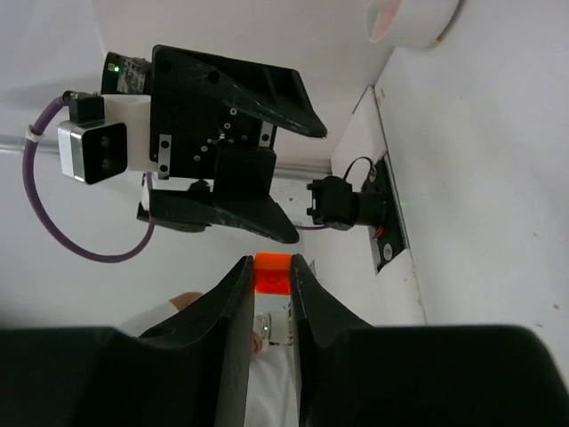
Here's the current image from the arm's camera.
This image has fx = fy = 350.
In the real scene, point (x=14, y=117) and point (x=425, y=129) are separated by 99 cm, point to point.
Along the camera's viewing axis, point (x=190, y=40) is 66 cm out.
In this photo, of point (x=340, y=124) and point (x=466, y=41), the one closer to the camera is point (x=466, y=41).
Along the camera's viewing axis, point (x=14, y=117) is 89 cm out.
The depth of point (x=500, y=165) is 39 cm.
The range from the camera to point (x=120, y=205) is 110 cm.
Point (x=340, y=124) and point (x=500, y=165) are 53 cm apart.
